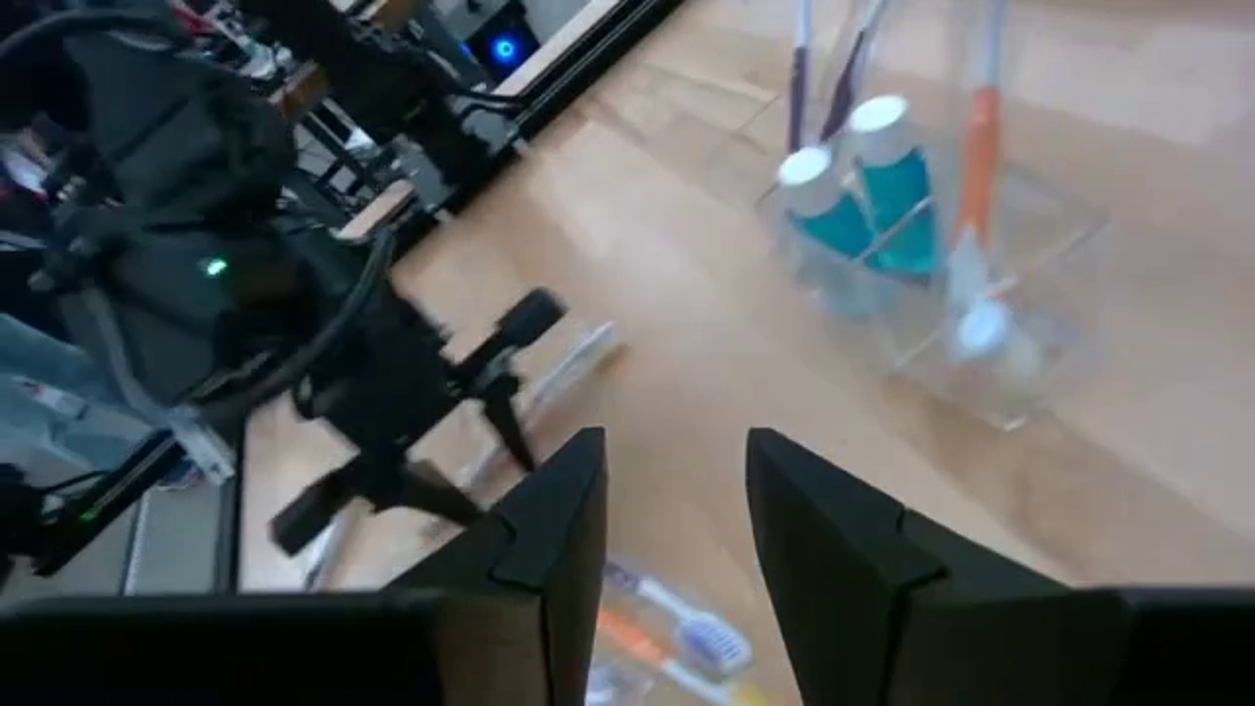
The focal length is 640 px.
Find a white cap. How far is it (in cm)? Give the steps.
Location: (883, 134)
Edges: (874, 99), (890, 164)
Span in pixels = √((890 - 874)² + (164 - 99)²) = 67 px
Actual span ≈ 2.8 cm
Depth = focal length · actual span / span in pixels = 640 · 2.8 / 67 = 26.7 cm
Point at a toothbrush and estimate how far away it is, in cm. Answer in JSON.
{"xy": [708, 638], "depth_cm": 27.6}
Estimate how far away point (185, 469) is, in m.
0.67
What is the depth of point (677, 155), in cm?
50.2
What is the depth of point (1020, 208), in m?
0.31
